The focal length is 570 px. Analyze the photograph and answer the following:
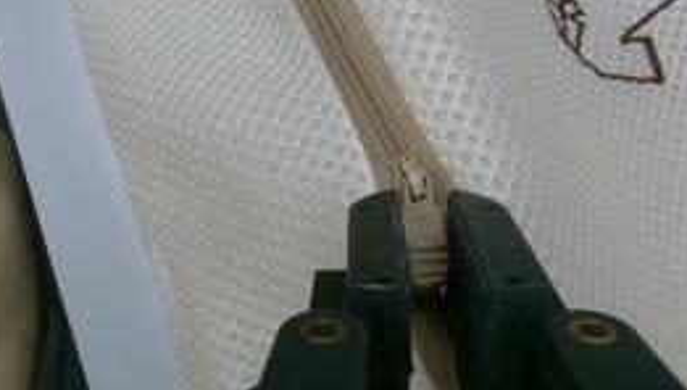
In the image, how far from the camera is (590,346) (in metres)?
0.07

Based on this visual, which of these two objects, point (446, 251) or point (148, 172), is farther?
point (148, 172)

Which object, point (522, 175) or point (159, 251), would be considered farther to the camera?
point (159, 251)

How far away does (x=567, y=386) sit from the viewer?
62 mm

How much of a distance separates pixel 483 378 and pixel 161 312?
99 mm

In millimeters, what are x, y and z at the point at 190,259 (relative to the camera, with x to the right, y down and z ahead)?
(-35, 15, 132)

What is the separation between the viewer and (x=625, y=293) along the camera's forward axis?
12.8 centimetres

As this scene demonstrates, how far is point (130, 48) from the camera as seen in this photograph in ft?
0.49

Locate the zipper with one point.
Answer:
(330,17)

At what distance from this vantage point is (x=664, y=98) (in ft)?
0.53

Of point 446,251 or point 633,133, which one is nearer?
point 446,251

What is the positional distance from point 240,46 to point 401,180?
6.5 cm

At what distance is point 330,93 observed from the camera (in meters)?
0.12

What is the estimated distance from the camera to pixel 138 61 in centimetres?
14.8

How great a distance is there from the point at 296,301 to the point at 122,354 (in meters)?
0.06

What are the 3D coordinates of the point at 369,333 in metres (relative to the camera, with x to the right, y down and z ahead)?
(0.004, 0.018, 0.075)

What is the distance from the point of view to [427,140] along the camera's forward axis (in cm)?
10.6

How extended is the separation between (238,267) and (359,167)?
0.03 m
